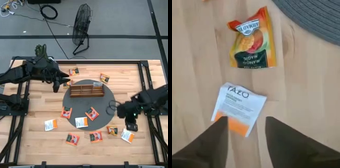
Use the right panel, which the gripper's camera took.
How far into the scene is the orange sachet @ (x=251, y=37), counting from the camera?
21.3 cm
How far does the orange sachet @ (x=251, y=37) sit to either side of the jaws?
1.4 cm right
